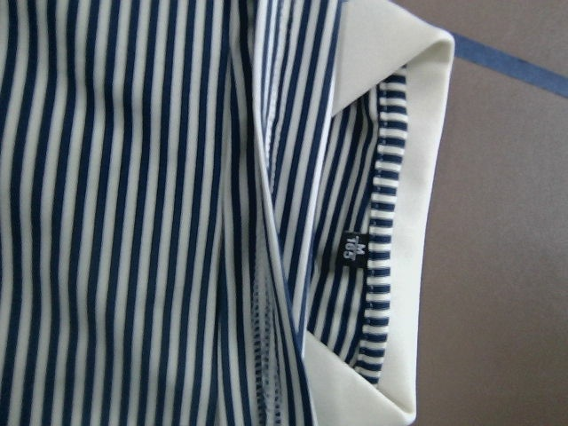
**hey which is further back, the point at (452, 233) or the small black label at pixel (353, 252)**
The point at (452, 233), it's more distant.

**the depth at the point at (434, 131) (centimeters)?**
Roughly 17.2cm from the viewpoint.

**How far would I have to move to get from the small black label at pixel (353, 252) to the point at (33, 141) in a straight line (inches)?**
Roughly 4.7in in a straight line.

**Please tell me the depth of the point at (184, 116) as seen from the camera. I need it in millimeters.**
About 143mm from the camera.

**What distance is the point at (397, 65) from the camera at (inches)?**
6.3in or so.

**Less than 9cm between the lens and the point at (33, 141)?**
No.

